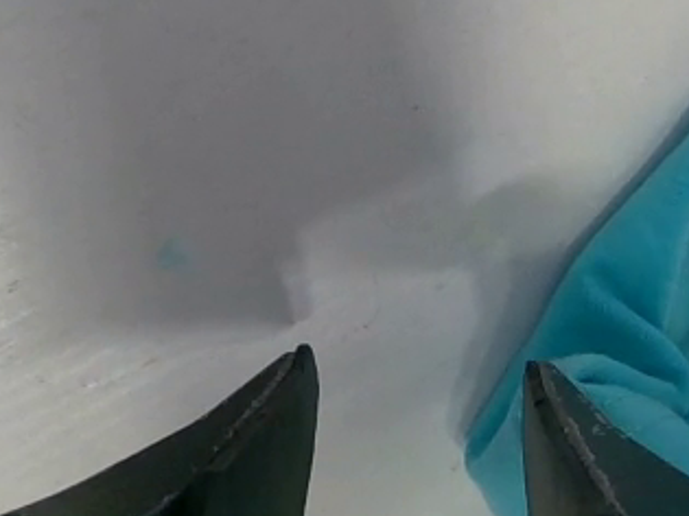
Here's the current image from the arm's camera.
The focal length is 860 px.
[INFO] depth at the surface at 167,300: 15.1 centimeters
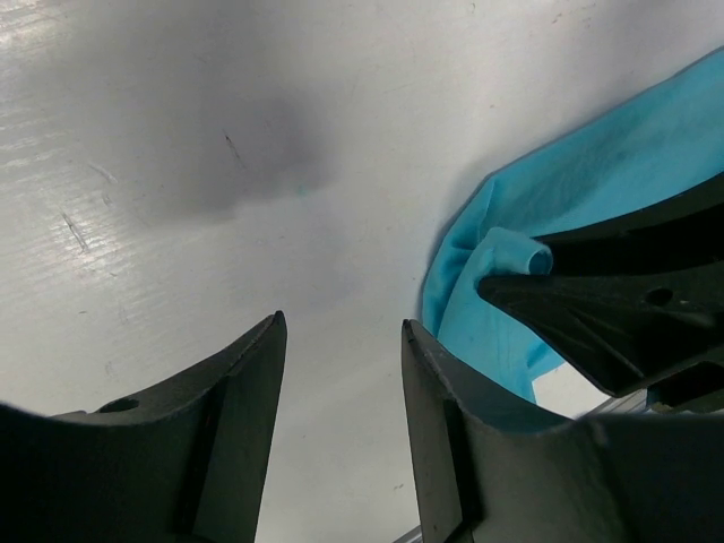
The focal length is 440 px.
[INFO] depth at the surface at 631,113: 25.5 centimeters
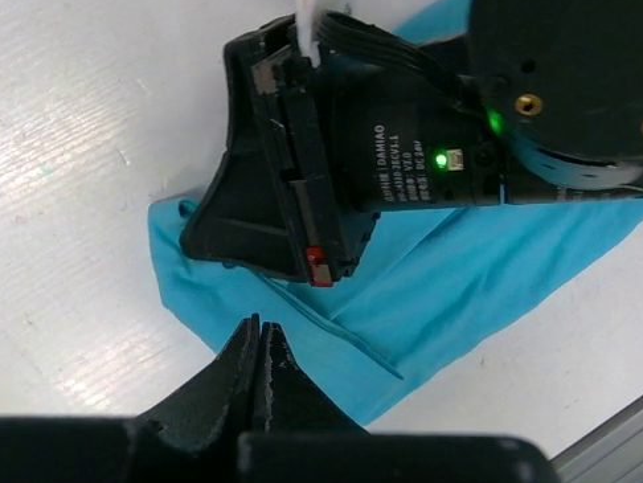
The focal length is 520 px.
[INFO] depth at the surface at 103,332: 27.4 centimeters
